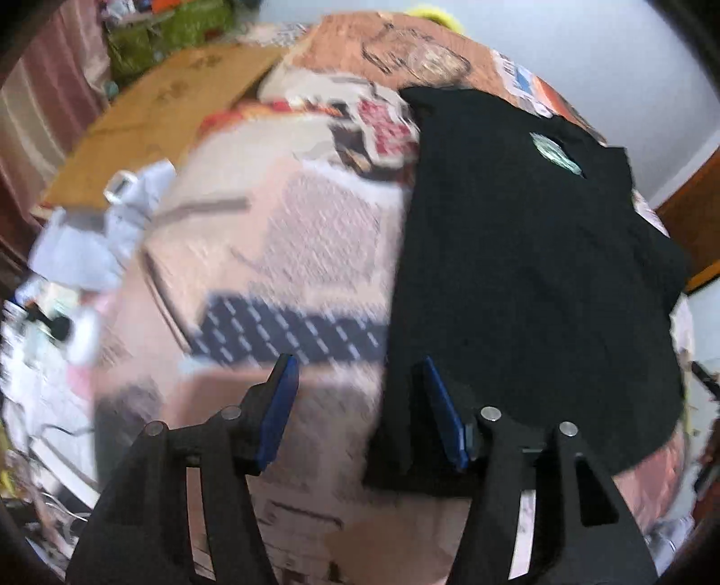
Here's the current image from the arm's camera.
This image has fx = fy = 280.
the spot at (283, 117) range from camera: 0.230 m
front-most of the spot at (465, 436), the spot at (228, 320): the spot at (465, 436)
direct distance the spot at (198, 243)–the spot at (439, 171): 0.183 m
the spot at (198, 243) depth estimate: 0.161 m
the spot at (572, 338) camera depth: 0.134 m
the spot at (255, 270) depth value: 0.162 m
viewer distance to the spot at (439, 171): 0.193 m
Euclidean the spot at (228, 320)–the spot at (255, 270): 0.035 m
